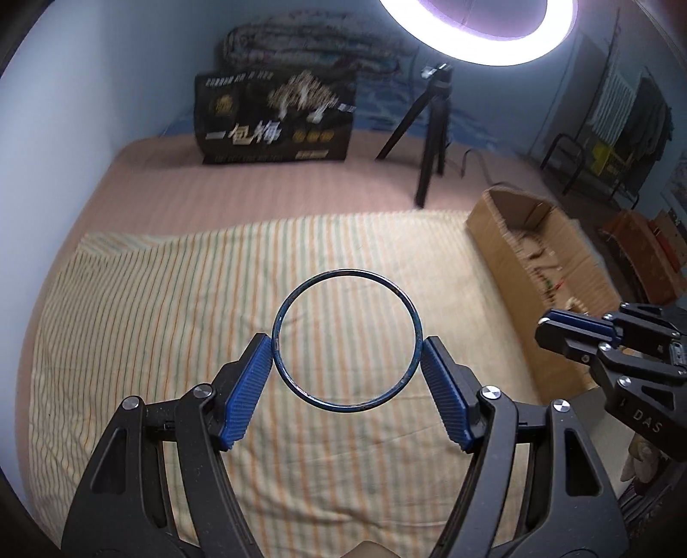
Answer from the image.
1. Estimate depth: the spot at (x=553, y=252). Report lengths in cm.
31.4 cm
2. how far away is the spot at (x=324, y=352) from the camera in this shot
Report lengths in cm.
20.5 cm
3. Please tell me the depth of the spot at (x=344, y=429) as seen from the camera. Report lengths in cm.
16.9 cm
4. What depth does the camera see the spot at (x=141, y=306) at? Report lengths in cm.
19.6 cm
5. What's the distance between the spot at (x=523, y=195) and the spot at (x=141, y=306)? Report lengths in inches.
18.6 in
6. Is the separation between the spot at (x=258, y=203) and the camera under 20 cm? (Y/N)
N
